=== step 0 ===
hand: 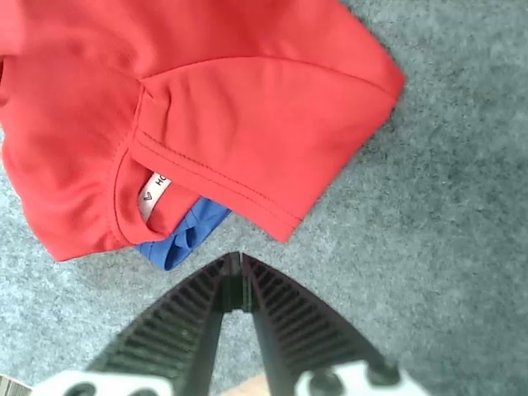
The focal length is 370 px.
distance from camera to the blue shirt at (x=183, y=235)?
21.7 centimeters
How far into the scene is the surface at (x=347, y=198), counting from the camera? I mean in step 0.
21.7 centimeters
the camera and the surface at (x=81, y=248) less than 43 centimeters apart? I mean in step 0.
yes
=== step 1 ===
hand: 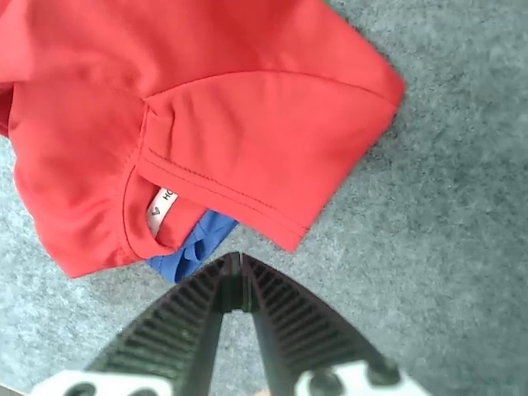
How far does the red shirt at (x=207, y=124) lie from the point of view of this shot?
18.0 centimeters
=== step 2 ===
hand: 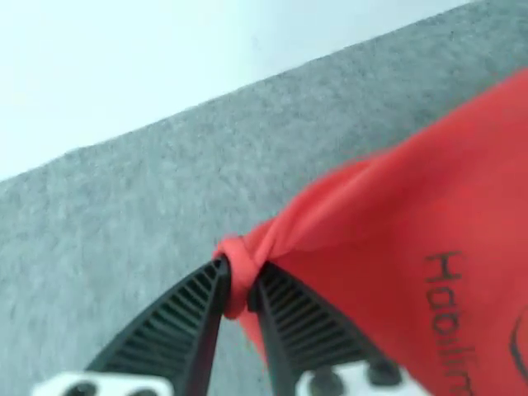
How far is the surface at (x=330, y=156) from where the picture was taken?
28.0 centimeters
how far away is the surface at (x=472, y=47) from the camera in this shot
29.3 centimeters
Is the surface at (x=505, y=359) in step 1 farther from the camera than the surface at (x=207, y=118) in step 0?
yes
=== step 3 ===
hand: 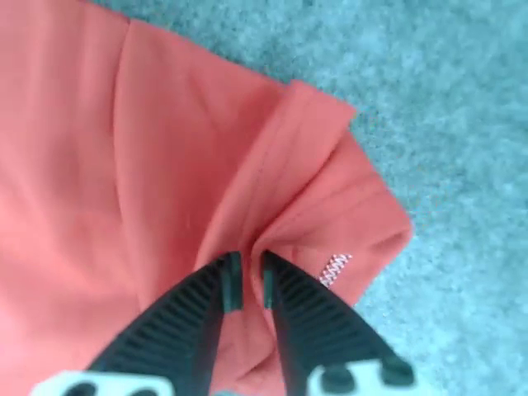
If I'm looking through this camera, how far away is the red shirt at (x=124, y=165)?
12.2 centimeters
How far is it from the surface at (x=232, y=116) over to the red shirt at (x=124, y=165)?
3.9 centimeters
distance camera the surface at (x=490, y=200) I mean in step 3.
12.4 centimeters
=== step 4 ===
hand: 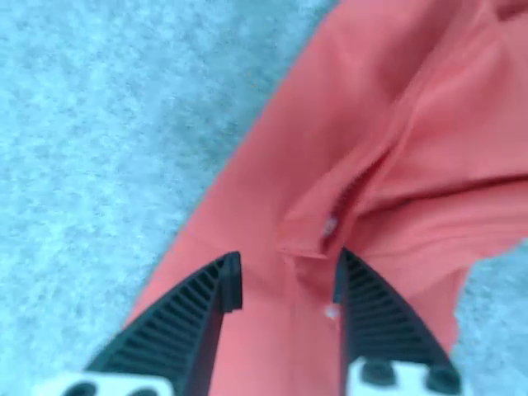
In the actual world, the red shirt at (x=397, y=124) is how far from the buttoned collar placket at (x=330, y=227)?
4.9 centimeters
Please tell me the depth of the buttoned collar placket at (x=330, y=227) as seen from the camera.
15.7 centimeters
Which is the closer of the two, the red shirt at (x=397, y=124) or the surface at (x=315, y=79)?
the red shirt at (x=397, y=124)
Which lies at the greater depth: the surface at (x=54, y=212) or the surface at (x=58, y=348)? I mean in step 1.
the surface at (x=58, y=348)
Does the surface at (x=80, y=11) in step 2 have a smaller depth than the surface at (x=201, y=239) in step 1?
no
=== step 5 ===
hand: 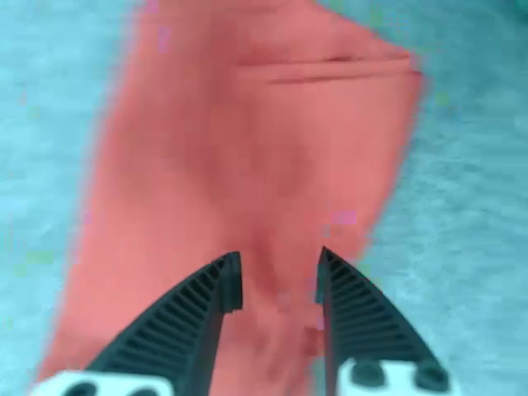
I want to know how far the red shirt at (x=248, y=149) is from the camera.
18.6 centimeters
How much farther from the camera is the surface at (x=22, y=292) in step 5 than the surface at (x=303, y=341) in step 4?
3.6 centimeters
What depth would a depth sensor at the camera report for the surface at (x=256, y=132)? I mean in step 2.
30.3 centimeters
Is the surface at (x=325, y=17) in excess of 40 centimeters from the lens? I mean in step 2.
no
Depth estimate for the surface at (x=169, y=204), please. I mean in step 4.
19.1 centimeters
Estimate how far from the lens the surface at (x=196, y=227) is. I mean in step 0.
22.0 centimeters
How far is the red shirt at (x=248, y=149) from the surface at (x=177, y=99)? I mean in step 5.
4.6 centimeters
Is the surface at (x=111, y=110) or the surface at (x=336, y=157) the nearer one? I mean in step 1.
the surface at (x=111, y=110)
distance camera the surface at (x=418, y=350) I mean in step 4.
8.1 centimeters
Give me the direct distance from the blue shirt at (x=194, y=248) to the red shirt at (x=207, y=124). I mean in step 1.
7.8 centimeters
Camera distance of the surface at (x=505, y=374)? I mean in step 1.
21.7 centimeters
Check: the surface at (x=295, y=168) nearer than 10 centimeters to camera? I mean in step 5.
no
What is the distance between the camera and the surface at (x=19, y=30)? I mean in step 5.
20.5 centimeters
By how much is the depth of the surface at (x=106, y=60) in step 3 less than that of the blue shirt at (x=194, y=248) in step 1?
10.5 centimeters
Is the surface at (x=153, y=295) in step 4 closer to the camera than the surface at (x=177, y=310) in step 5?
no
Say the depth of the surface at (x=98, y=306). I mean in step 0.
24.0 centimeters
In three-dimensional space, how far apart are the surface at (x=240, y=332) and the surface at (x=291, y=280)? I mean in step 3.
3.8 centimeters
